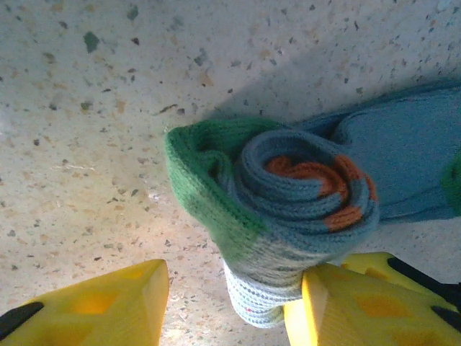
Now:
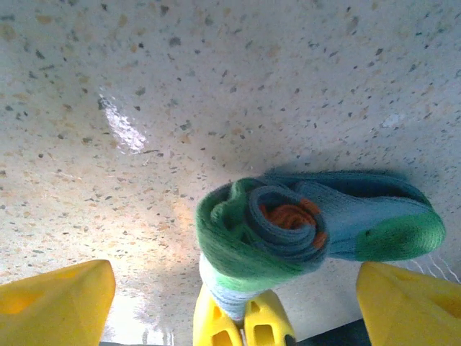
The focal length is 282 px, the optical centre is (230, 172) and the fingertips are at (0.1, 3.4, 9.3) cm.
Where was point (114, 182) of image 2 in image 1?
[136, 167]
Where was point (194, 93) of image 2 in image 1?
[199, 2]
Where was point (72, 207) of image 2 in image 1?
[95, 217]
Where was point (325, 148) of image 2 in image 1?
[376, 60]
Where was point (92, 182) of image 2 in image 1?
[109, 171]
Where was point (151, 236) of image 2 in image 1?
[200, 242]
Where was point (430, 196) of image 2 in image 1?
out of view
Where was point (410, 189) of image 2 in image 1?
out of view
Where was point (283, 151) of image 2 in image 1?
[326, 76]
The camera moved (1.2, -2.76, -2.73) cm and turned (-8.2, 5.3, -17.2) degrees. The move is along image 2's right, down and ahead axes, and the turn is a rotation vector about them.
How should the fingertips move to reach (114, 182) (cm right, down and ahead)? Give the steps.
Match in image 1: (136, 167)
Lens distortion: small
Without the rotation = (136, 167) rotated by (8.2, -5.3, 17.2) degrees = (116, 93)
Parallax in y = 93 − 182 = -89 px
Pixels from centre = 93 − 172 = -79 px
Depth = (focal length × move down − pixels from centre × move ahead) / parallax = (282 × (-2.76) − (-79) × (-2.73)) / (-89) = (-778.32 − 215.67) / (-89) = -993.99 / (-89) = 11.2 cm
Right of the camera = (x − centre x) × depth / focal length = (114 − 230) × 11.2 / 282 = -4.6 cm
Down from the camera = (y − centre y) × depth / focal length = (182 − 172) × 11.2 / 282 = 0.4 cm
From the fingertips = (right, down, depth) − fingertips = (-4.6, 0.4, 11.2) − (0.1, 3.4, 9.3) = (-4.7, -3.0, 1.9) cm
Between the fingers? no
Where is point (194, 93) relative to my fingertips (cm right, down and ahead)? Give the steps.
Match in image 1: (199, 2)
Lens distortion: small
Without the rotation = (199, 2) rotated by (8.2, -5.3, 17.2) degrees = (232, -66)
Parallax in y = -66 − 93 = -159 px
Pixels from centre = -66 − 172 = -238 px
Depth = (focal length × move down − pixels from centre × move ahead) / parallax = (282 × (-2.76) − (-238) × (-2.73)) / (-159) = (-778.32 − 649.74) / (-159) = -1428.06 / (-159) = 9.0 cm
Right of the camera = (x − centre x) × depth / focal length = (194 − 230) × 9.0 / 282 = -1.1 cm
Down from the camera = (y − centre y) × depth / focal length = (93 − 172) × 9.0 / 282 = -2.5 cm
From the fingertips = (right, down, depth) − fingertips = (-1.1, -2.5, 9.0) − (0.1, 3.4, 9.3) = (-1.2, -5.9, -0.3) cm
Between the fingers? no
